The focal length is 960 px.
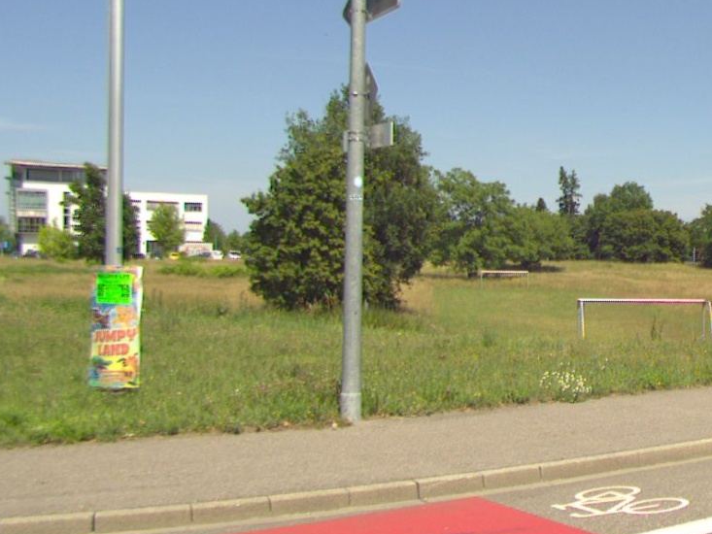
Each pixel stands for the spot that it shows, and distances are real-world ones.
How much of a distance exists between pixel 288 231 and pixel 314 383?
36371 mm

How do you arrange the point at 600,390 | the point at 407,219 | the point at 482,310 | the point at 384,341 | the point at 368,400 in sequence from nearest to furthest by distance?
the point at 368,400 < the point at 600,390 < the point at 384,341 < the point at 407,219 < the point at 482,310

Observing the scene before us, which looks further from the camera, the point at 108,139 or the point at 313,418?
the point at 108,139

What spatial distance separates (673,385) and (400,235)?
4976 cm

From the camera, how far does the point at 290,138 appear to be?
58.9 metres

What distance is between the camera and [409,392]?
977cm

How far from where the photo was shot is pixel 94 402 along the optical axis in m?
9.76

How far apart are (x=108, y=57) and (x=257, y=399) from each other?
3819 millimetres

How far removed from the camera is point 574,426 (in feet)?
27.9

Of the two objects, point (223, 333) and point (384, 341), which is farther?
point (223, 333)

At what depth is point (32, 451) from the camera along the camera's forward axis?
792 cm

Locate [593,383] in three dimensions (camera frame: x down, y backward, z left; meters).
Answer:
(1.26, -10.55, -2.65)

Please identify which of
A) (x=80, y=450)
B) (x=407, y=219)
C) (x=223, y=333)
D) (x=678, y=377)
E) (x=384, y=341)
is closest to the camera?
(x=80, y=450)

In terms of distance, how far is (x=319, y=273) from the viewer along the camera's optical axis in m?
47.1

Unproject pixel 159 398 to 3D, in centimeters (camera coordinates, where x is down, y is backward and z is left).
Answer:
(120, -970, 179)

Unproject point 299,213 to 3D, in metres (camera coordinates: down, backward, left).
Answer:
(-2.56, -49.79, 2.60)

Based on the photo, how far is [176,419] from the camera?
851cm

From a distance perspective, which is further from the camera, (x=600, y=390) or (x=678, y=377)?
(x=678, y=377)

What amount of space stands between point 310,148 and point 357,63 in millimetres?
49310

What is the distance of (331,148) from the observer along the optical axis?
1931 inches

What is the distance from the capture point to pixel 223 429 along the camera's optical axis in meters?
8.52

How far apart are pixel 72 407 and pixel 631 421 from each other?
203 inches

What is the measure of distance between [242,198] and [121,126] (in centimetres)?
3812
